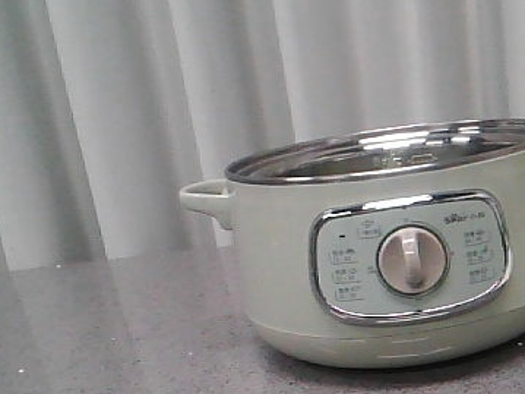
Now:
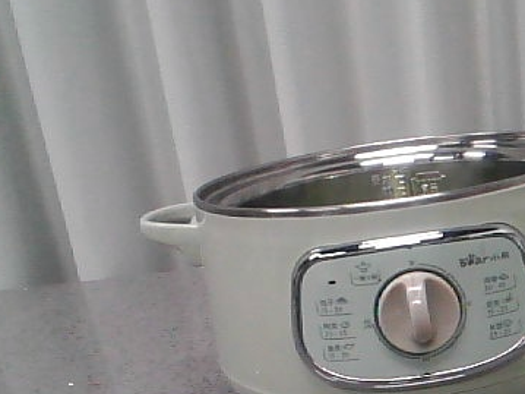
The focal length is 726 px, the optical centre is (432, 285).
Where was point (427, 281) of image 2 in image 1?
[419, 235]
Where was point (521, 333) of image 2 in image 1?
[495, 278]
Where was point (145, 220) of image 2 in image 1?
[184, 192]
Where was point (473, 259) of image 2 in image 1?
[455, 218]
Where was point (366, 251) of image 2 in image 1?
[369, 211]
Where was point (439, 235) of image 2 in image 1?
[428, 197]
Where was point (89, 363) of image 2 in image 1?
[127, 323]
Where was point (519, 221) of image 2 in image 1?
[494, 188]
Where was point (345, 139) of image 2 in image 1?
[349, 128]
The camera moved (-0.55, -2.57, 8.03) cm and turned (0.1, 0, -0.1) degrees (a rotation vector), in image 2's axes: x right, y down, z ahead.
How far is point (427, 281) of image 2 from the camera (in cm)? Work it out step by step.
Match in image 1: (419, 235)
Lens distortion: small
With the camera's turn undone = (419, 235) rotated by (-0.1, 0, 0.1) degrees = (419, 236)
Disparity in y = 236 - 281 = -45 px
Pixels from centre = 236 - 285 = -49 px
Depth = (focal length · move down - pixels from centre · move ahead) / disparity = (726 · (-2.57) - (-49) · 8.03) / (-45) = (-1865.82 - (-393.47)) / (-45) = -1472.35 / (-45) = 32.7 cm
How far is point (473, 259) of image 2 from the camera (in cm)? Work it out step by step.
Match in image 1: (455, 218)
Lens distortion: small
With the camera's turn undone = (455, 218) rotated by (-0.1, 0, 0.1) degrees = (455, 219)
Disparity in y = 219 - 259 = -40 px
Pixels from centre = 219 - 285 = -66 px
Depth = (focal length · move down - pixels from centre · move ahead) / disparity = (726 · (-2.57) - (-66) · 8.03) / (-40) = (-1865.82 - (-529.98)) / (-40) = -1335.84 / (-40) = 33.4 cm
